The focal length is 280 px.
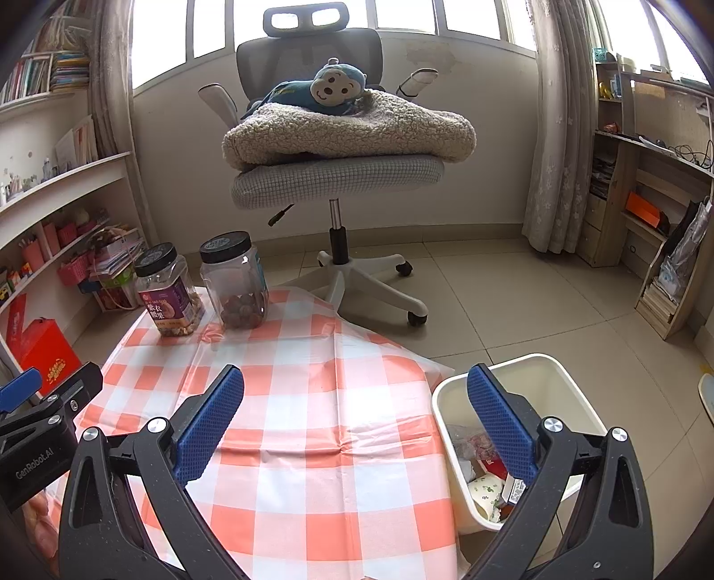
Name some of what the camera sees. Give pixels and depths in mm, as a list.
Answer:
- office chair (339, 179): 473 mm
- cream waste bin (558, 379): 325 mm

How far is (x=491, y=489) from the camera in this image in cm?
32.1

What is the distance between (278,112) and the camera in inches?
17.78

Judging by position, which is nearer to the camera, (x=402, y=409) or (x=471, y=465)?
(x=402, y=409)

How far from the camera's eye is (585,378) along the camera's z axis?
1.872 feet

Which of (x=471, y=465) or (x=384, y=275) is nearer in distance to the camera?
(x=471, y=465)

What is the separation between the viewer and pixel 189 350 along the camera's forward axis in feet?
1.408

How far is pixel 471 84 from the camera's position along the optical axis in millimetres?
937

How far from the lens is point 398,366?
38.6 cm

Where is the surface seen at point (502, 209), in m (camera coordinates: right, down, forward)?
(0.783, -0.445, 1.285)

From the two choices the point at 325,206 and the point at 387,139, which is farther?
the point at 325,206

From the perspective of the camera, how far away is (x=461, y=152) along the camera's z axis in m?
0.541

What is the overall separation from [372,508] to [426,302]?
2.556 ft

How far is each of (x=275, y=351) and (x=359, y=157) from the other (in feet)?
1.300

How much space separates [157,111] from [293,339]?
1.377 m

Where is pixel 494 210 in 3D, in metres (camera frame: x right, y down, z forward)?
(0.733, -0.434, 1.292)

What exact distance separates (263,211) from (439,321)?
0.945 metres

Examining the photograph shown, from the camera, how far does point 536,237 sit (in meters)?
1.117
